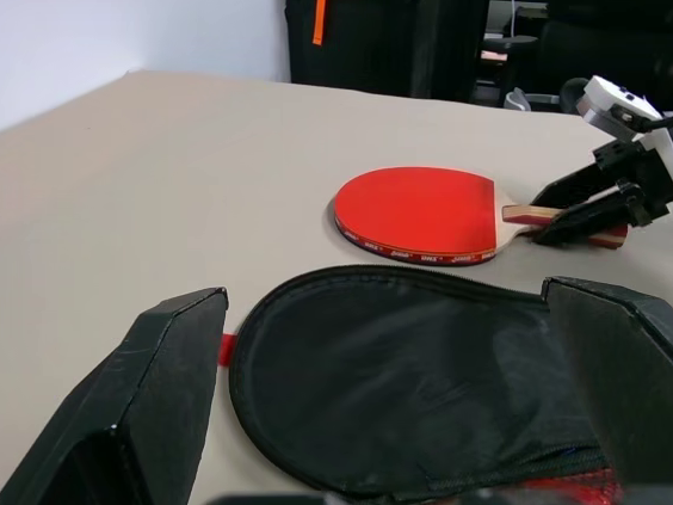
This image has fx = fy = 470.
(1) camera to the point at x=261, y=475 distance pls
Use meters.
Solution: 0.232m
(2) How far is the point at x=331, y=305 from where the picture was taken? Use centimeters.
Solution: 32.7cm
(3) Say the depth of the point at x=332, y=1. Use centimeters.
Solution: 108.2cm
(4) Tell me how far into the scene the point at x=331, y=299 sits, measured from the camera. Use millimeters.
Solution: 331mm
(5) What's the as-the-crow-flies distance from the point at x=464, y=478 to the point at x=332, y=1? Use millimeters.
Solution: 1102mm
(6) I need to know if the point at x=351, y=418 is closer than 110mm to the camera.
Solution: no
